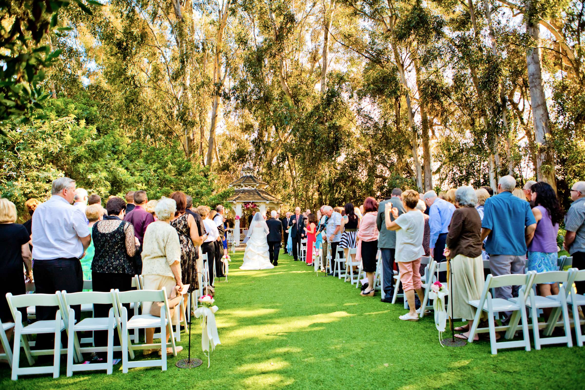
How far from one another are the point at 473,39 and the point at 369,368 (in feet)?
49.6

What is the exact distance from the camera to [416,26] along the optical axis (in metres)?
16.6

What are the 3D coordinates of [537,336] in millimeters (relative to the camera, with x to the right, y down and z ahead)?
(2619, 1509, 4074)

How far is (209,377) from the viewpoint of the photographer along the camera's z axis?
369 centimetres

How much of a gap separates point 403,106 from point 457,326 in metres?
17.3

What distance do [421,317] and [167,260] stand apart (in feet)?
12.4

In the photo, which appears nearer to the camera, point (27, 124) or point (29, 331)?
point (29, 331)

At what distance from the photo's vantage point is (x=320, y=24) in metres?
22.4

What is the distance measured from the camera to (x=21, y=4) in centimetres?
213

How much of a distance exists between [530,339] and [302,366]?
2.72 m

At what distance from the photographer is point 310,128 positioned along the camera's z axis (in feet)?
62.8

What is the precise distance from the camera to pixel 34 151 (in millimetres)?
10133

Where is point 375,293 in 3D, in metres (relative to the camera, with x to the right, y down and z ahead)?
(1.65, 1.96, 7.57)

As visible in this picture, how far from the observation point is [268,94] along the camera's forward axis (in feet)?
69.4

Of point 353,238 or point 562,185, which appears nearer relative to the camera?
point 353,238

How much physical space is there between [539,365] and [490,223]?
5.38ft

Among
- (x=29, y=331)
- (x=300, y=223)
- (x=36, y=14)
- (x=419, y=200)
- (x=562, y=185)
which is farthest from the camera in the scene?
(x=562, y=185)

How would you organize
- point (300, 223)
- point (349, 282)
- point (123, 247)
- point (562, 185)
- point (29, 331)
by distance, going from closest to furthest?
point (29, 331) → point (123, 247) → point (349, 282) → point (300, 223) → point (562, 185)

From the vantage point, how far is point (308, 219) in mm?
12461

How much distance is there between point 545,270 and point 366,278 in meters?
3.58

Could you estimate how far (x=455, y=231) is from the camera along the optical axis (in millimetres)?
4551

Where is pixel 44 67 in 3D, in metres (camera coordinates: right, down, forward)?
(-1.47, -0.76, 2.26)

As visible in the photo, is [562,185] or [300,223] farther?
[562,185]
